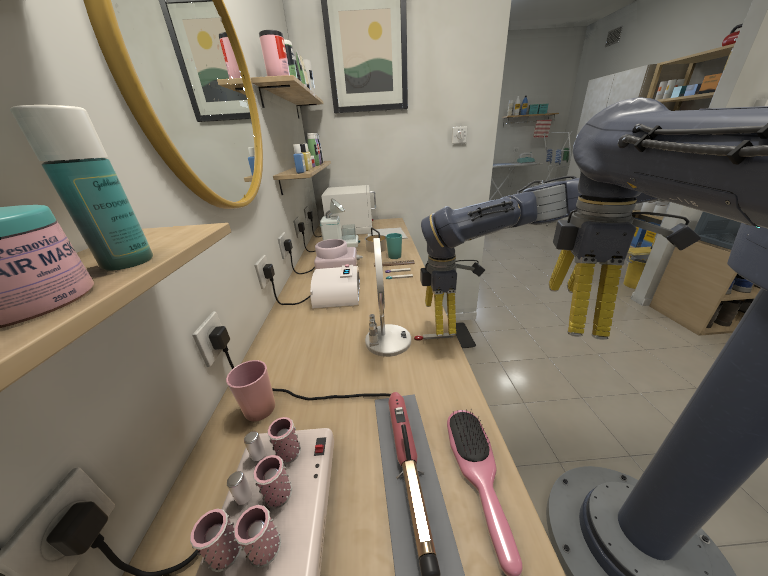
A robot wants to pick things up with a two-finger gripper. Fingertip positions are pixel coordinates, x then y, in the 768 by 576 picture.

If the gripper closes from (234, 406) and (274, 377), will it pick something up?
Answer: Yes

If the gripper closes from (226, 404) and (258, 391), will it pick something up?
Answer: No

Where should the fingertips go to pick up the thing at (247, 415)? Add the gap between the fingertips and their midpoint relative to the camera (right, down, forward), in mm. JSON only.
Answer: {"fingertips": [[235, 407], [275, 377]], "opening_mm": 85, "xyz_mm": [-242, 196, 539]}

